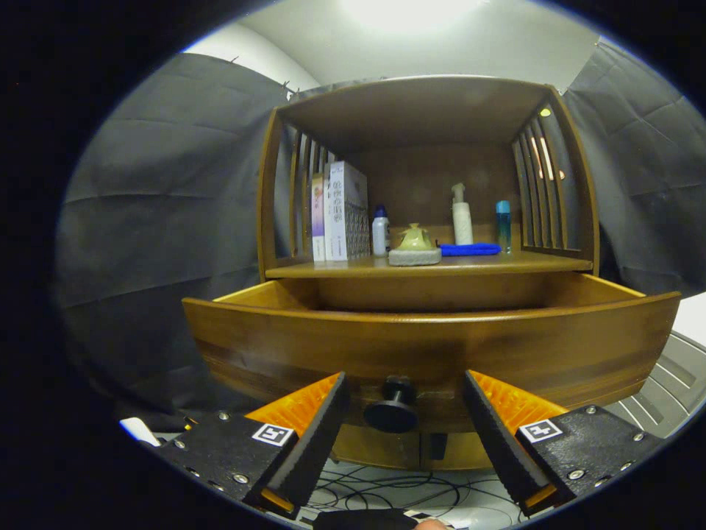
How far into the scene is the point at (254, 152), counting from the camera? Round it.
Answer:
102 cm.
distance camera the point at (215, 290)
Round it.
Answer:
86 cm.
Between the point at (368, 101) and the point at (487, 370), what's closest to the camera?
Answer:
The point at (487, 370).
